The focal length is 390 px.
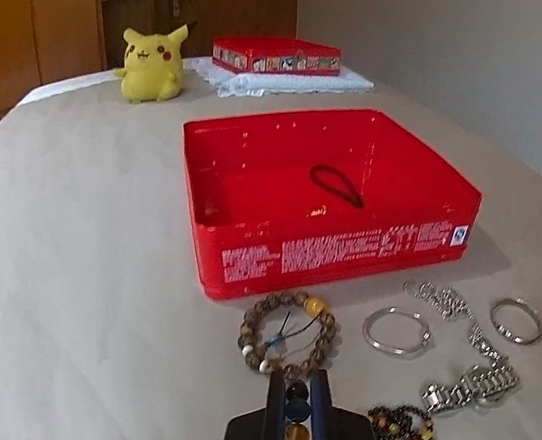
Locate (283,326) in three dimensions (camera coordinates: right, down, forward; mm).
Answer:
(8, 75, 269)

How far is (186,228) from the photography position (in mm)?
375

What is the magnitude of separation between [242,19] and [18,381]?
2.846 metres

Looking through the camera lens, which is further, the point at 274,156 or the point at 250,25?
the point at 250,25

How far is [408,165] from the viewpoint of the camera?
432mm

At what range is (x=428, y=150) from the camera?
0.391 metres

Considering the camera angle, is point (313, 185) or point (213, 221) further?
point (313, 185)

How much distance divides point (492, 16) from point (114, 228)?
1.362 metres

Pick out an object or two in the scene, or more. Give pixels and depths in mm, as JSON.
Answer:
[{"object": "folded white towel", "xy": [290, 83], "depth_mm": 791}, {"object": "yellow plush toy", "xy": [151, 63], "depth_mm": 691}]

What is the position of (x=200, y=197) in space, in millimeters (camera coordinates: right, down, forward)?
(-76, -25, 418)

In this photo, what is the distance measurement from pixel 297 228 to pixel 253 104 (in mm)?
495

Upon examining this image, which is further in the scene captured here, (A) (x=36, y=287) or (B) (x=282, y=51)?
(B) (x=282, y=51)

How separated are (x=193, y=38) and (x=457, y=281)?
271.7 centimetres

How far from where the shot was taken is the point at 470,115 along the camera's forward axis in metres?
1.303

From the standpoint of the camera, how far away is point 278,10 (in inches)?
103.22

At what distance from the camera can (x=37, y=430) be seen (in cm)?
19.2

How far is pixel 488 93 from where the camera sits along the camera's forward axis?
1196 millimetres

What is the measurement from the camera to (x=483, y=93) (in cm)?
121.7
